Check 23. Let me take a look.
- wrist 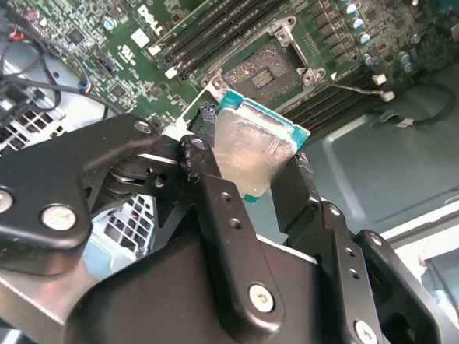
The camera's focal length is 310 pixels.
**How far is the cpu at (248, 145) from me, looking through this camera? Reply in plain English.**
Seen from the camera, the cpu at (248, 145) lies at a depth of 0.145 metres.

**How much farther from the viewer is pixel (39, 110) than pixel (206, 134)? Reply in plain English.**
Along the optical axis, pixel (39, 110) is offset behind pixel (206, 134) by 0.190 metres.

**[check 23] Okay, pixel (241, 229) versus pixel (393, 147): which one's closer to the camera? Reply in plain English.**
Measured from the camera, the closer of pixel (241, 229) and pixel (393, 147) is pixel (241, 229).

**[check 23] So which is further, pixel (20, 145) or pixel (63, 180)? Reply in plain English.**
Comparing pixel (20, 145) with pixel (63, 180), the object at greater depth is pixel (20, 145).

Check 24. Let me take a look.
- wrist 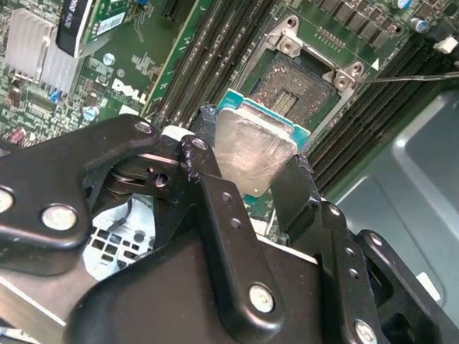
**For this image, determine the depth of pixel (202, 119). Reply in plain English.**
The camera sees pixel (202, 119) at a depth of 0.132 metres.

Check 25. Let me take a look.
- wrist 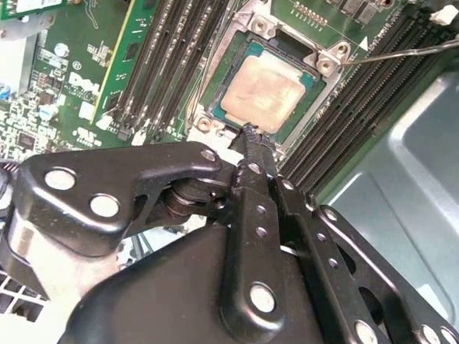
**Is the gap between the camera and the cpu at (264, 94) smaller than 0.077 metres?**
No.

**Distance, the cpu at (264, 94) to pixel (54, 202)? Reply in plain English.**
A string stretched from the cpu at (264, 94) to pixel (54, 202) would measure 0.151 metres.

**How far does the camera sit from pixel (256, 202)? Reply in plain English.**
Pixel (256, 202) has a depth from the camera of 0.095 metres.

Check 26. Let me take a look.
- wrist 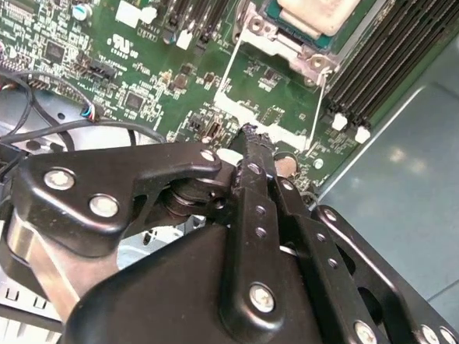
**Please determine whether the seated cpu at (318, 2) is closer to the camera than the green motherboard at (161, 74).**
Yes.

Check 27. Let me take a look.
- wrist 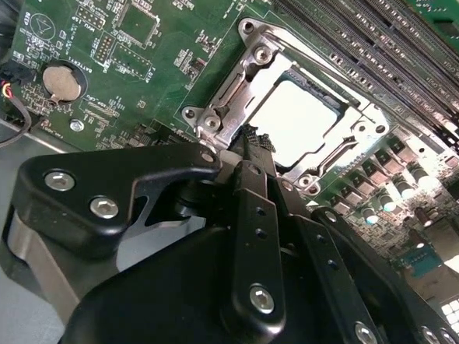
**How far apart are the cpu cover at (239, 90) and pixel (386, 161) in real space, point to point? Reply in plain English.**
As the crow flies, the cpu cover at (239, 90) to pixel (386, 161) is 0.098 metres.

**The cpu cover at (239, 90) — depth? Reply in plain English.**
The camera is separated from the cpu cover at (239, 90) by 0.160 metres.

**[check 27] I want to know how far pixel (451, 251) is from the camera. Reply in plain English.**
Pixel (451, 251) lies at roughly 0.197 metres from the camera.

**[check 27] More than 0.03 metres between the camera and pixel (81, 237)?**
Yes.

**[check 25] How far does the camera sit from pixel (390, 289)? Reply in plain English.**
The camera sees pixel (390, 289) at a depth of 0.095 metres.

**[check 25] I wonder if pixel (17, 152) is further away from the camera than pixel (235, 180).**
Yes.

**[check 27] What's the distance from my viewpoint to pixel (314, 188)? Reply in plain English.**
Along the camera's viewing axis, pixel (314, 188) is 0.204 metres out.

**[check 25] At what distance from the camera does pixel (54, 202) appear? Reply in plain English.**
Pixel (54, 202) sits 0.062 metres from the camera.

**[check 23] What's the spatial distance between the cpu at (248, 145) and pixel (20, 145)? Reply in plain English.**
Going straight from the cpu at (248, 145) to pixel (20, 145) covers 0.241 metres.

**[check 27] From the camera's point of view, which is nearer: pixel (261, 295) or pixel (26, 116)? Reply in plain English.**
Of pixel (261, 295) and pixel (26, 116), the lower depth value goes to pixel (261, 295).

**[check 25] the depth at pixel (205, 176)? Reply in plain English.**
Relative to the camera, pixel (205, 176) sits at a depth of 0.107 metres.

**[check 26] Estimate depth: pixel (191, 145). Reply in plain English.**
In camera coordinates, pixel (191, 145) has a depth of 0.115 metres.

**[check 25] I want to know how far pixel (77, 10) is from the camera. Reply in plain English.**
The depth of pixel (77, 10) is 0.173 metres.

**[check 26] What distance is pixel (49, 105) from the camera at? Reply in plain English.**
Along the camera's viewing axis, pixel (49, 105) is 0.233 metres out.

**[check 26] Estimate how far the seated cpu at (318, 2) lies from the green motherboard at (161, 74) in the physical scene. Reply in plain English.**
In the real scene, the green motherboard at (161, 74) and the seated cpu at (318, 2) are separated by 0.107 metres, point to point.

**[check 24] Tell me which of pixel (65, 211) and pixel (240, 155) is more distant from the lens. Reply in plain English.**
For pixel (65, 211) versus pixel (240, 155), the deeper object is pixel (240, 155).

